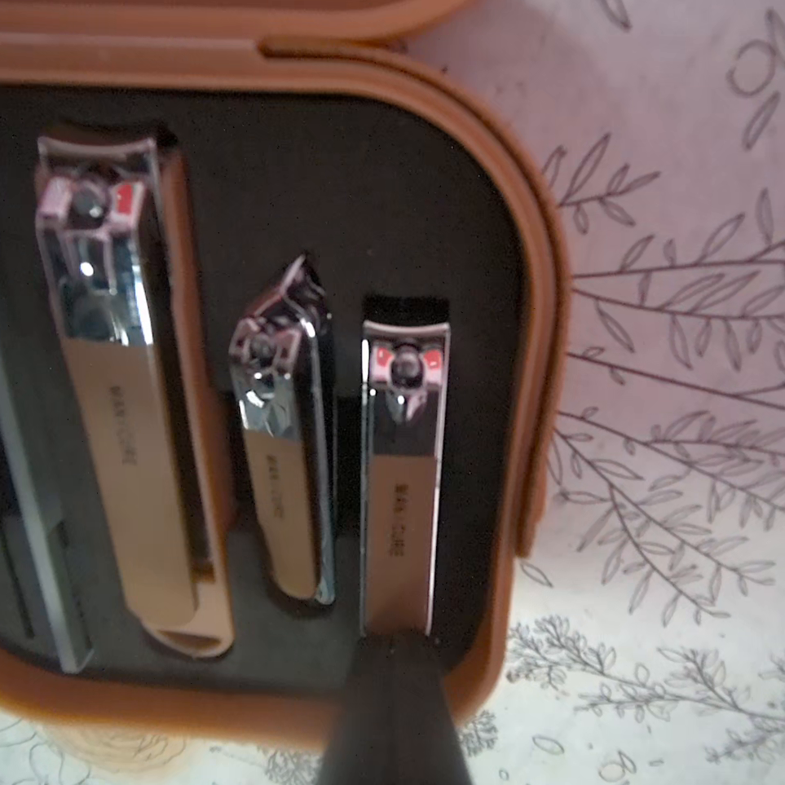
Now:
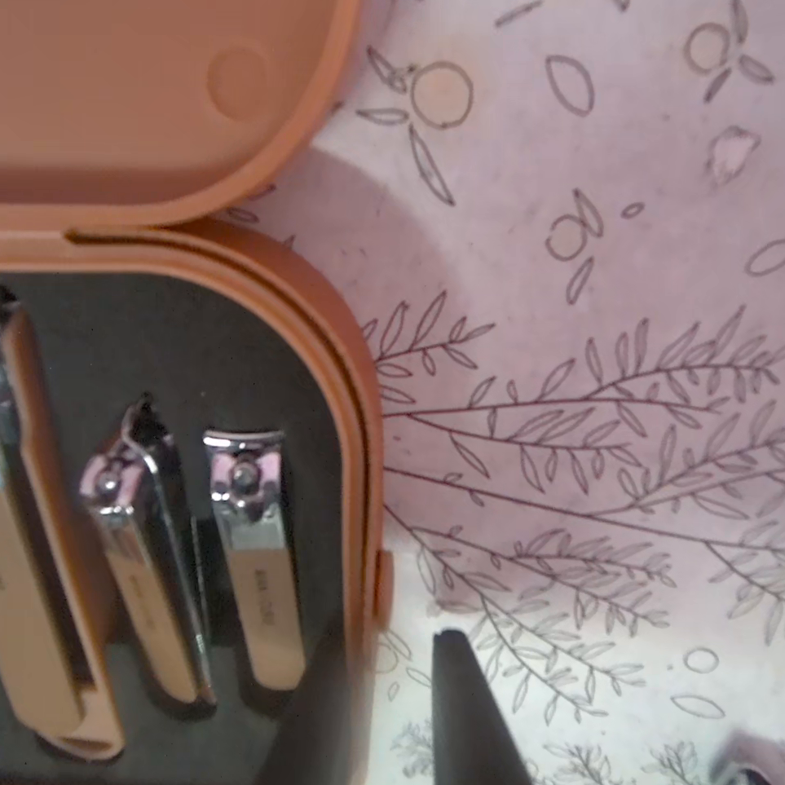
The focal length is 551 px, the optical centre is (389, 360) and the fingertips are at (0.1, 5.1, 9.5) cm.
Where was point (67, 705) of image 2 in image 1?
[182, 595]
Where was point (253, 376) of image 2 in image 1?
[428, 234]
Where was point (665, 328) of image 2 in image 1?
out of view
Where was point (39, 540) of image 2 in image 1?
[178, 409]
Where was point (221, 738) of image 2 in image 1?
[335, 638]
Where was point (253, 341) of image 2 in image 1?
[437, 193]
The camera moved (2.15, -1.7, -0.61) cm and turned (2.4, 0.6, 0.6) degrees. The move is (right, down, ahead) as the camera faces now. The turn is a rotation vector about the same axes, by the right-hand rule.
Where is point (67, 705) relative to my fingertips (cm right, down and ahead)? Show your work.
Match in image 1: (182, 595)
Lens distortion: small
Corrected for the turn = (182, 595) rotated by (-2.4, -0.6, -0.6) degrees = (174, 626)
Disparity in x = 174 − 67 = 107 px
Pixels from centre = 174 − 389 = -215 px
Depth = (focal length × move right − pixels from centre × move ahead) / disparity = (551 × 2.15 − (-215) × (-0.61)) / 107 = (1184.65 − 131.15) / 107 = 1053.5 / 107 = 9.8 cm
Right of the camera ≈ -5.8 cm
Down from the camera ≈ 5.8 cm
From the fingertips = (right, down, depth) − fingertips = (-5.8, 5.8, 9.8) − (0.1, 5.1, 9.5) = (-5.9, 0.7, 0.3) cm
Between the fingers? no
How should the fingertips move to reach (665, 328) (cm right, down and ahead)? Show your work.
Match in image 1: out of view, so can't triangulate
Depth by eye ≈ 8.6 cm
Right of the camera = (x − centre x) × depth / focal length = (665 − 389) × 8.6 / 551 = 4.3 cm
Down from the camera = (y − centre y) × depth / focal length = (328 − 360) × 8.6 / 551 = -0.5 cm
From the fingertips = (right, down, depth) − fingertips = (4.3, -0.5, 8.6) − (0.1, 5.1, 9.5) = (4.2, -5.6, -0.9) cm
Between the fingers? no
